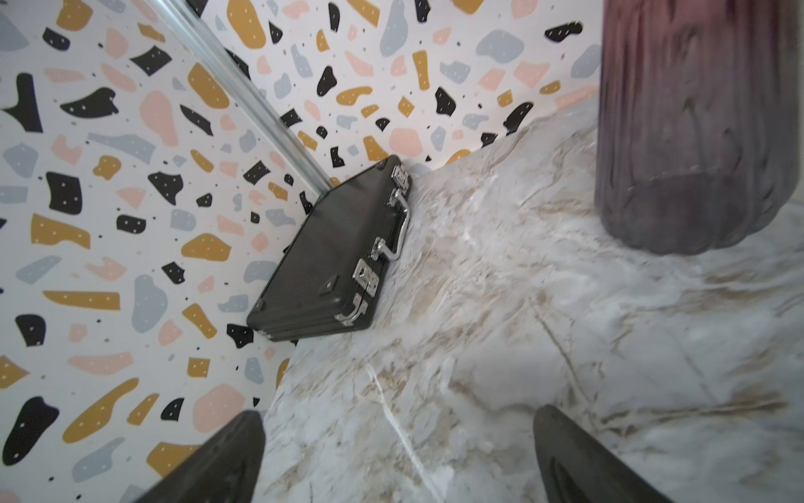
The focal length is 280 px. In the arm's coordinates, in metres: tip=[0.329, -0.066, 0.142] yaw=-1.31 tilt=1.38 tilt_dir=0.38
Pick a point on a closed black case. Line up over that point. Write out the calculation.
Closed black case: at (330, 257)
Spot straight below the gripper: below the image
Error right in the image ≈ -0.150 m
Error up in the image ≈ 0.256 m
Image right, in the arm's axes = (cos(yaw), sin(yaw)) = (cos(-1.31), sin(-1.31)) = (0.258, -0.966)
Image up, in the arm's axes = (-sin(yaw), cos(yaw)) = (0.966, 0.258)
Move = error right × image right + error up × image up = -0.150 × (0.258, -0.966) + 0.256 × (0.966, 0.258) = (0.209, 0.211) m
Goal = tip + move = (0.329, -0.066) + (0.209, 0.211) = (0.538, 0.145) m
Length of the move = √(0.209² + 0.211²) = 0.297 m
Lined up already (within 0.02 m)? 0.297 ≥ 0.02, so no
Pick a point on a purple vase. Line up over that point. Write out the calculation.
Purple vase: at (691, 130)
Spot straight below the gripper: below the image
Error right in the image ≈ 0.166 m
Error up in the image ≈ 0.120 m
Image right, in the arm's axes = (cos(yaw), sin(yaw)) = (cos(-1.31), sin(-1.31)) = (0.258, -0.966)
Image up, in the arm's axes = (-sin(yaw), cos(yaw)) = (0.966, 0.258)
Move = error right × image right + error up × image up = 0.166 × (0.258, -0.966) + 0.120 × (0.966, 0.258) = (0.159, -0.129) m
Goal = tip + move = (0.329, -0.066) + (0.159, -0.129) = (0.488, -0.195) m
Length of the move = √(0.159² + (-0.129)²) = 0.205 m
Lined up already (within 0.02 m)? 0.205 ≥ 0.02, so no
